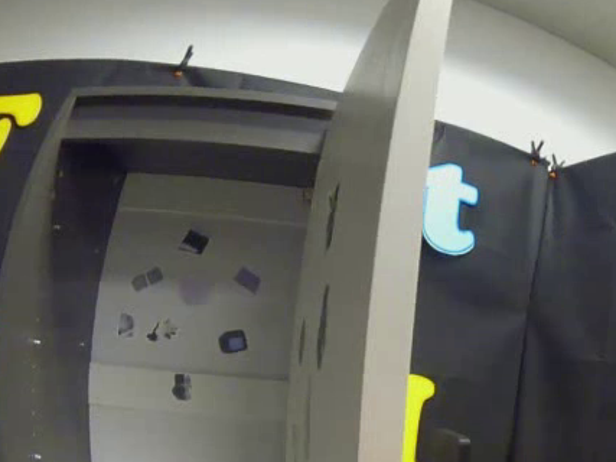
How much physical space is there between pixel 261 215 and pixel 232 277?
0.439 feet

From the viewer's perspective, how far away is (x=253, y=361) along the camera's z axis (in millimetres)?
748

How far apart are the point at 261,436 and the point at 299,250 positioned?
36.3 cm

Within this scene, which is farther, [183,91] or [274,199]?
[274,199]

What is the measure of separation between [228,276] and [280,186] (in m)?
0.20

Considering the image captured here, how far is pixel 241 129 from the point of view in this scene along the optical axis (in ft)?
1.94

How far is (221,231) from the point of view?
830 mm

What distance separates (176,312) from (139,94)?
0.40 m

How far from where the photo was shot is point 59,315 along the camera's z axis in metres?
0.59

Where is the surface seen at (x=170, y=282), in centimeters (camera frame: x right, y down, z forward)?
(-23.6, 8.5, 78.8)

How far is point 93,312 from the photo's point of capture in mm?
725

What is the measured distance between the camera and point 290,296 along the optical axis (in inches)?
31.43

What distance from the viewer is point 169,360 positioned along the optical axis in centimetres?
73.4

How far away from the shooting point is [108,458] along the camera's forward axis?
2.163 ft

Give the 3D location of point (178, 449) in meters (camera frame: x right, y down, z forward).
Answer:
(-0.235, 0.377, 0.679)

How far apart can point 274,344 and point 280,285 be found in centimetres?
11.4

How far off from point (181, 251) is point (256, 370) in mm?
265

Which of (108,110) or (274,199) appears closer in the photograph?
(108,110)

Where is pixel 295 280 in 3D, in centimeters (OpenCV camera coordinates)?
(-2.2, 9.6, 80.9)

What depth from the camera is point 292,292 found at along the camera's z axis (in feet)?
2.63
